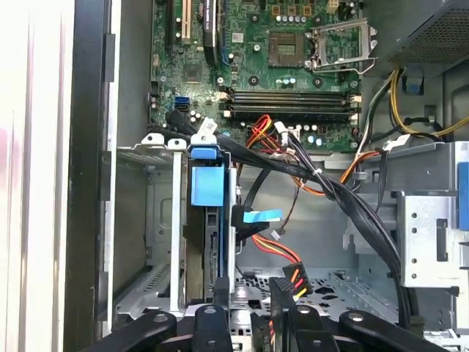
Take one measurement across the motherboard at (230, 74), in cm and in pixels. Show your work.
True span: about 24.3 cm
Edges: (151, 74), (358, 76)
Span in the image = sqrt((358 - 151)^2 + (76 - 74)^2) = 207 px
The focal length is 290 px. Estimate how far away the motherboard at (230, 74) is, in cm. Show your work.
Depth = focal length * true span / span in the image = 290 * 24.3 / 207 = 34.0 cm
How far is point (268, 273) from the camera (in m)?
0.346
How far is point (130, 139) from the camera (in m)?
0.269
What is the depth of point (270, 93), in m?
0.332
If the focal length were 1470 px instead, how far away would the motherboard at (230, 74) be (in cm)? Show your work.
Depth = focal length * true span / span in the image = 1470 * 24.3 / 207 = 172.6 cm
